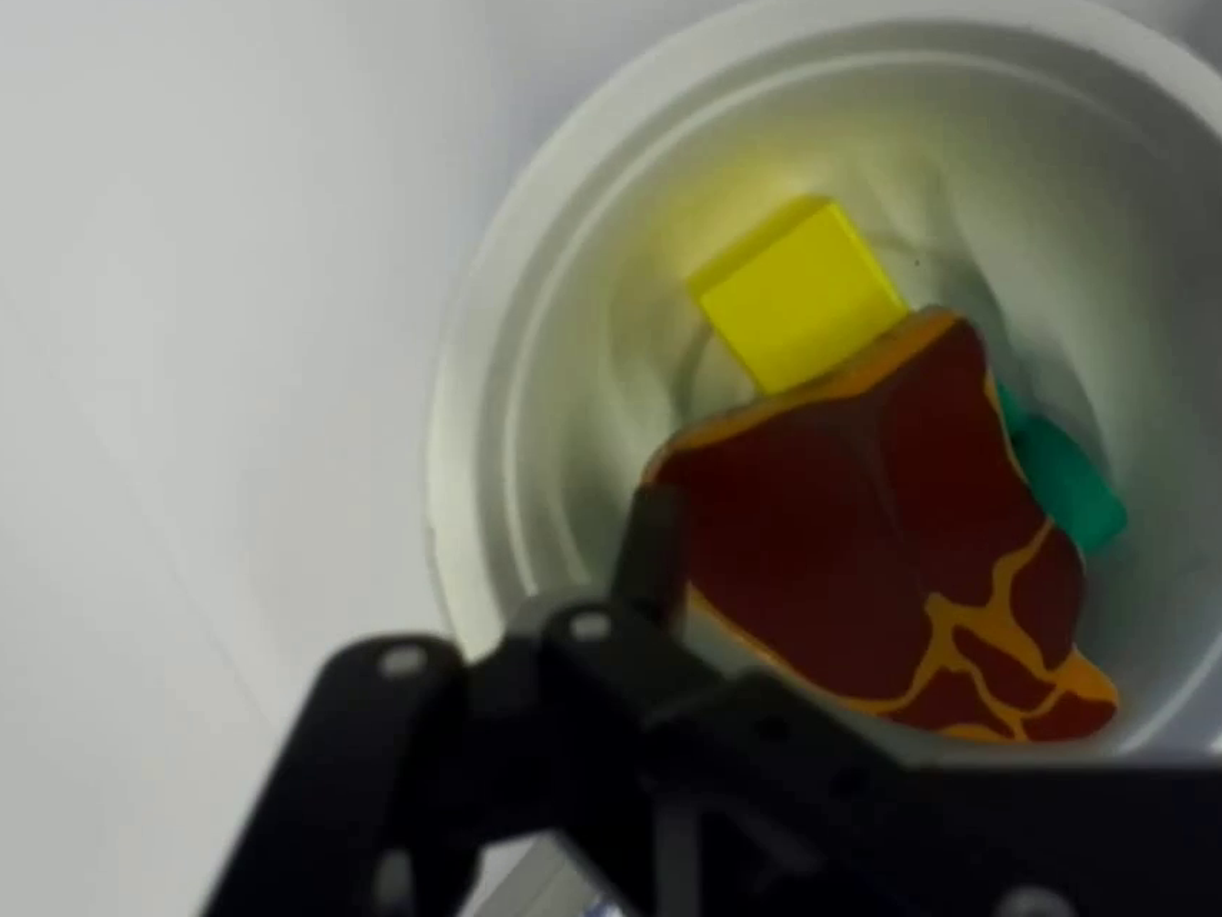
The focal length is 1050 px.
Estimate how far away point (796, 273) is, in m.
0.19
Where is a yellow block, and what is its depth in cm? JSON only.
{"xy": [802, 295], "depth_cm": 19.0}
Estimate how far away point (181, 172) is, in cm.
20.5
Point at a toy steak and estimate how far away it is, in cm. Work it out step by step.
Position in the image: (846, 532)
Endpoints: (798, 386), (966, 740)
Size in pixels = sqrt((966 - 798)^2 + (740 - 386)^2) = 392 px
Real size ≈ 6.9 cm
Distance from the camera = focal length * real size / size in pixels = 1050 * 6.9 / 392 = 18.5 cm
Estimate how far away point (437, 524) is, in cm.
16.2
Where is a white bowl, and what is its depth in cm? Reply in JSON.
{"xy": [1161, 130], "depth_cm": 17.0}
